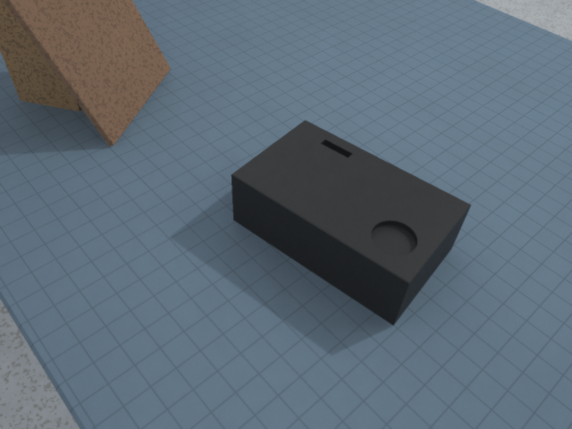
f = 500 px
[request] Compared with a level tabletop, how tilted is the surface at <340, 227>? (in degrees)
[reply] Roughly 0 deg.
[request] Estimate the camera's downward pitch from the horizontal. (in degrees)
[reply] Roughly 47 deg.
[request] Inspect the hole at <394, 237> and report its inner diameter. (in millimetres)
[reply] Roughly 23 millimetres.
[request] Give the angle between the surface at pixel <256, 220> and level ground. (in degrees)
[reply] Roughly 90 deg.
